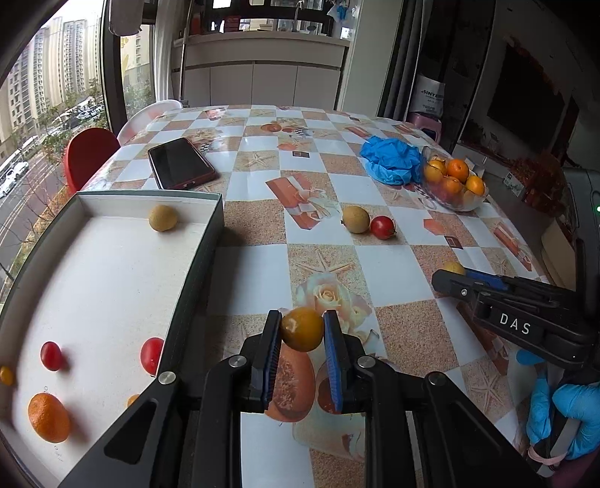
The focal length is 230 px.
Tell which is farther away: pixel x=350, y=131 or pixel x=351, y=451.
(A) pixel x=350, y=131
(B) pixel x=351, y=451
A
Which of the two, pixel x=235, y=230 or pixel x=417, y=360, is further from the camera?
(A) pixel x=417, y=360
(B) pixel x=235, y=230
B
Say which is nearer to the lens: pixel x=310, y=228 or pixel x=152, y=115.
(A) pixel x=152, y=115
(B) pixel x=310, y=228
B
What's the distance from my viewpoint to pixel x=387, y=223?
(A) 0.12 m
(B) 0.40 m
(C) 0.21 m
C
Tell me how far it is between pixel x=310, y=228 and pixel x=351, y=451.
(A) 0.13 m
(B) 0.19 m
B
